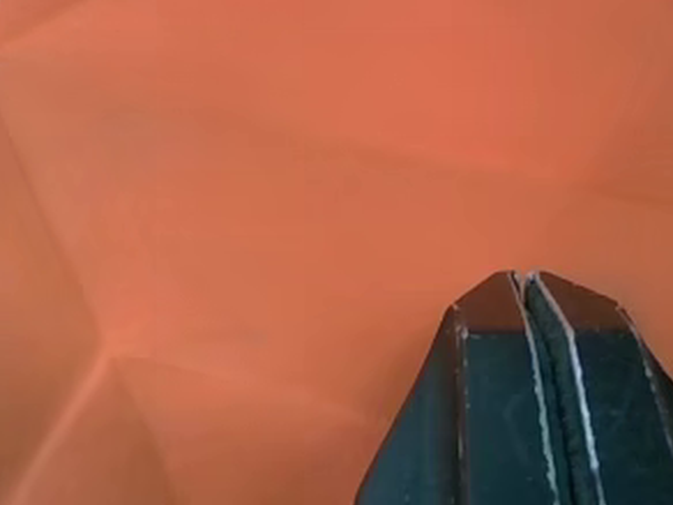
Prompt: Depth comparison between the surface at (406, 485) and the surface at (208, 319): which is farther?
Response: the surface at (208, 319)

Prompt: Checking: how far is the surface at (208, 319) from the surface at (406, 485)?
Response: about 4 cm

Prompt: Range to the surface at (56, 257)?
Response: about 11 cm

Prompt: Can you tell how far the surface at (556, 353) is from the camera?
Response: about 7 cm

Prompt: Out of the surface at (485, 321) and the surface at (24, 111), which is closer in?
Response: the surface at (485, 321)

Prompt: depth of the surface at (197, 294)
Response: about 11 cm

